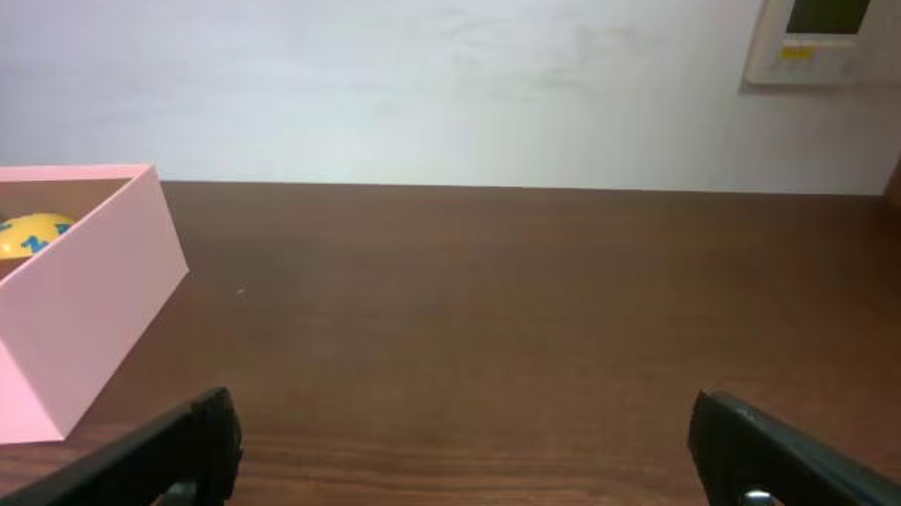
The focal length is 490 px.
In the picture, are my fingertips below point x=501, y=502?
no
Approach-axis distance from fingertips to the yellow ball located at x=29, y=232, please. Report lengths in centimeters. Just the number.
25.6
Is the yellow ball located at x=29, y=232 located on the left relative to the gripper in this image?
yes
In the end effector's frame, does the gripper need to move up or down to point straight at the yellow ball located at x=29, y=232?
down
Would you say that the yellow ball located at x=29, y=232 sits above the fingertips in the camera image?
yes
